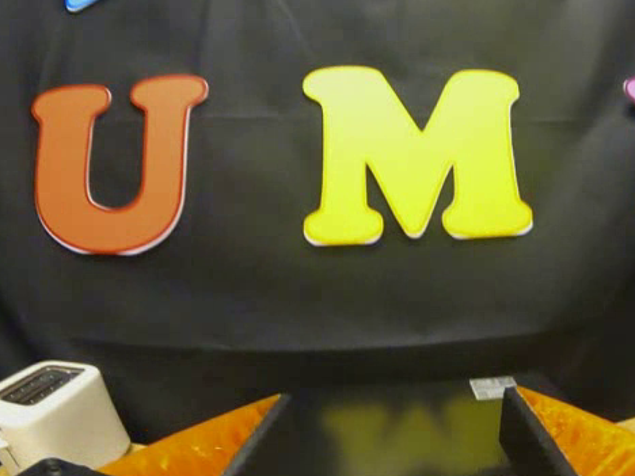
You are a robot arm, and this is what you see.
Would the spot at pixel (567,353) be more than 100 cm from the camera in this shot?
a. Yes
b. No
b
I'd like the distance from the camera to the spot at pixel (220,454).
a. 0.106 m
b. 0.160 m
a
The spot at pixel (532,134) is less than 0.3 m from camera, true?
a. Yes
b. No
b
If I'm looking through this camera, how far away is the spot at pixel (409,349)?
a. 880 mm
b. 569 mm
b
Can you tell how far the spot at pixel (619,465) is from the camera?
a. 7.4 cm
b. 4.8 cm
a
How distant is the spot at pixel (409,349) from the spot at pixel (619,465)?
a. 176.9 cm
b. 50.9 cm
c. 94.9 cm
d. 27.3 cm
b
